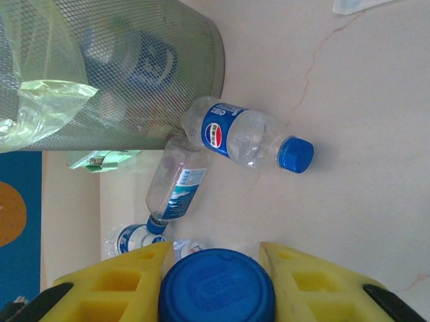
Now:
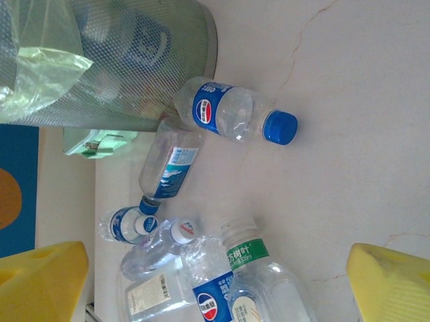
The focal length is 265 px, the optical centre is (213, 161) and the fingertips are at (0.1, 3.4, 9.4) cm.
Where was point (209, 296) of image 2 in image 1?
out of view
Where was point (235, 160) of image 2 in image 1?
[246, 182]
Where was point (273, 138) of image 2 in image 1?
[288, 166]
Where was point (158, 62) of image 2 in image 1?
[163, 81]
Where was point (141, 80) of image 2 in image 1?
[146, 102]
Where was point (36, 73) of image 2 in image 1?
[39, 104]
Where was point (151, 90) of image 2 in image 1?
[157, 111]
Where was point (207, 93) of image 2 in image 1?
[216, 116]
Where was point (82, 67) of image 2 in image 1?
[87, 95]
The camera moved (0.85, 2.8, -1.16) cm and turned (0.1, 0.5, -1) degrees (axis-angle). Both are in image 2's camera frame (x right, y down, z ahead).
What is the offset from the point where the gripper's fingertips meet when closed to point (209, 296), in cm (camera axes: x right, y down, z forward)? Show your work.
In image 1: out of view, so can't triangulate
Depth ≈ 26.5 cm
Right of the camera ≈ -0.4 cm
Down from the camera ≈ 13.7 cm
Offset = (right, down, depth) - fingertips = (-0.4, 13.7, 26.5) - (0.1, 3.4, 9.4) = (-0.5, 10.3, 17.1) cm
Between the fingers? no
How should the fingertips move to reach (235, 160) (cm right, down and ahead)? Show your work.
In image 1: (246, 182)
Lens distortion: small
Without the rotation = (246, 182) rotated by (-0.1, -0.5, 1) degrees = (243, 183)
Disparity in y = 183 - 160 = 23 px
Pixels from centre = 183 - 161 = 22 px
Depth = (focal length * move down - pixels from centre * move ahead) / disparity = (265 * 2.8 - 22 * (-1.16)) / 23 = (742 - (-25.52)) / 23 = 767.52 / 23 = 33.4 cm
Right of the camera = (x - centre x) * depth / focal length = (235 - 213) * 33.4 / 265 = 2.8 cm
Down from the camera = (y - centre y) * depth / focal length = (160 - 161) * 33.4 / 265 = -0.1 cm
Offset = (right, down, depth) - fingertips = (2.8, -0.1, 33.4) - (0.1, 3.4, 9.4) = (2.7, -3.5, 24.0) cm
Between the fingers? no
